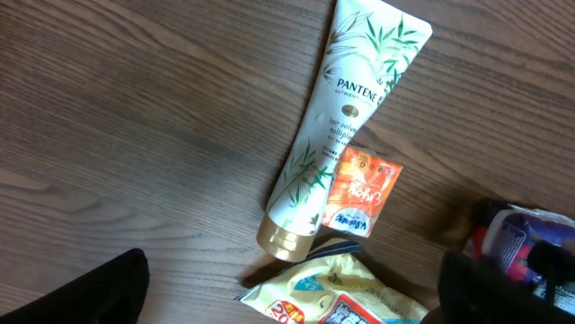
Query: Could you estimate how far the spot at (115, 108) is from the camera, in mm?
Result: about 235 mm
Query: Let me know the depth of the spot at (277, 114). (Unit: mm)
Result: about 249 mm
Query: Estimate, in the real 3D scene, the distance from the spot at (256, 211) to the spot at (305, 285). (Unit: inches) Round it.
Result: about 3 in
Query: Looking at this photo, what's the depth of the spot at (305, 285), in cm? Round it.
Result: about 28 cm
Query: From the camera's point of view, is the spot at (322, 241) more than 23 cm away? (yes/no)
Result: yes
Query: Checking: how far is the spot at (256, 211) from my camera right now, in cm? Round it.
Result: about 28 cm
